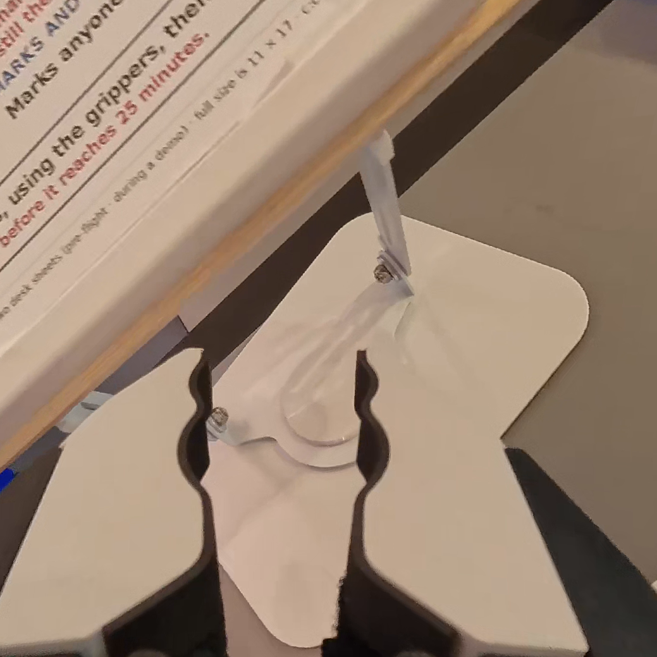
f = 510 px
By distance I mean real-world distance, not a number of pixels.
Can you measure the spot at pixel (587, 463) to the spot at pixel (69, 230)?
0.212 m
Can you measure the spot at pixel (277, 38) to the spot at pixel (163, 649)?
0.132 m
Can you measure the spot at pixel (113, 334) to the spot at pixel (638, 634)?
0.127 m
